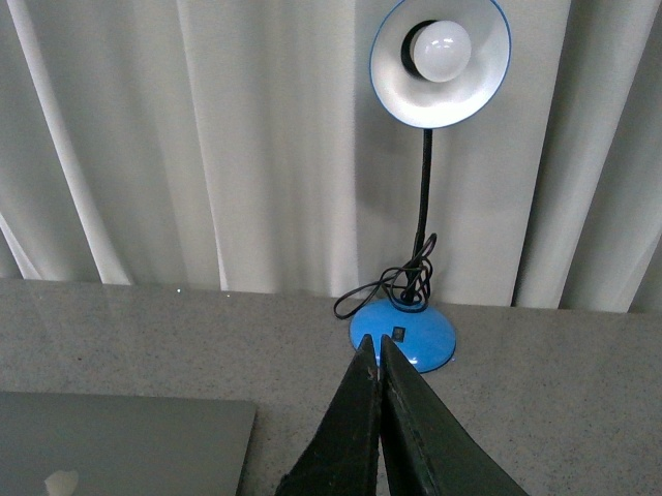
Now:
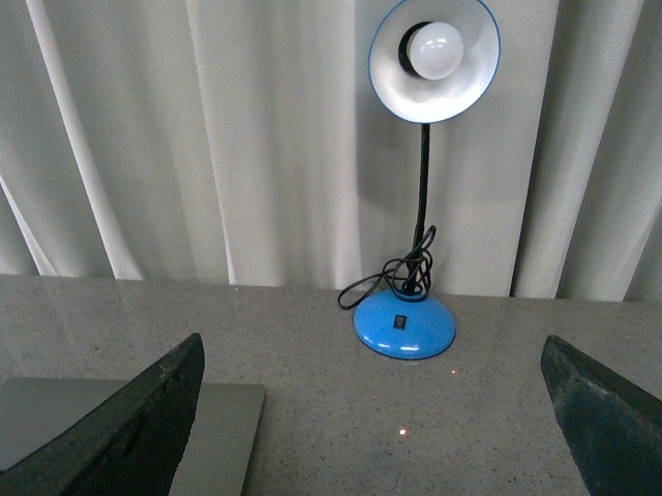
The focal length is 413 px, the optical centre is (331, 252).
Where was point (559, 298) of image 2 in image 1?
[562, 308]
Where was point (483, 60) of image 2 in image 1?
[491, 62]
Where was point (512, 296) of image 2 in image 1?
[514, 305]
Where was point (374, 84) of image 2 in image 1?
[375, 85]
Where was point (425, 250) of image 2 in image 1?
[425, 258]
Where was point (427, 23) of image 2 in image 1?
[433, 21]
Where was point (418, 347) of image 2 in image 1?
[417, 360]
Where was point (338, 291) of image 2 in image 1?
[334, 300]
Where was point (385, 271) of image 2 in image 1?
[383, 279]
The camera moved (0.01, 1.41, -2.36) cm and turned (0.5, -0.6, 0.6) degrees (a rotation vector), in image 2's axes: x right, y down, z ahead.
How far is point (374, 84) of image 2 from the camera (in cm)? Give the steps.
Match in image 1: (375, 85)
Lens distortion: small
With the camera's turn undone = (375, 85) rotated by (-0.5, 0.6, -0.6) degrees = (377, 89)
Parallax in y = 89 - 84 = 5 px, too small to triangulate
Depth by eye ≈ 37.2 cm
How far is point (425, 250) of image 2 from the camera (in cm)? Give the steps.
Match in image 1: (425, 258)
Lens distortion: small
With the camera's turn undone = (425, 258) rotated by (-0.5, 0.6, -0.6) degrees = (430, 261)
Parallax in y = 261 - 250 = 11 px
Pixels from centre = 261 - 252 = 9 px
Depth = (focal length * move down - pixels from centre * move ahead) / parallax = (413 * 1.41 - 9 * (-2.36)) / 11 = (582.33 - (-21.24)) / 11 = 603.57 / 11 = 54.9 cm
